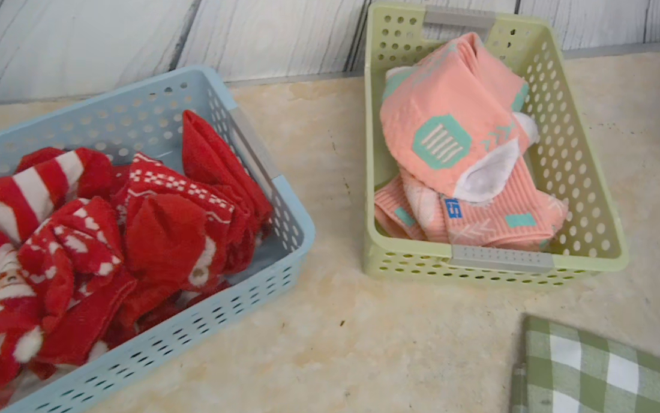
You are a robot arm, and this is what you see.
The spot at (608, 403) or the spot at (28, 34), which one's closer?
Answer: the spot at (608, 403)
Estimate the distance that separates the green basket at pixel (570, 150) and the blue basket at pixel (64, 389).
Answer: approx. 0.450m
How far is the green basket at pixel (570, 150) from me, looking through this camera?
Answer: approx. 0.389m
how much farther is the spot at (31, 195) compared to the blue basket at pixel (64, 389)
Answer: approx. 0.050m
How far off is the spot at (600, 266) from whoever took this picture?
Answer: approx. 0.310m
What's the depth to the spot at (95, 185)?
Answer: approx. 0.343m
Where along the depth axis is the spot at (268, 228), counting from the camera?
Answer: approx. 0.371m
Does the spot at (25, 167) lie beyond 0.6m of the camera?
Answer: no
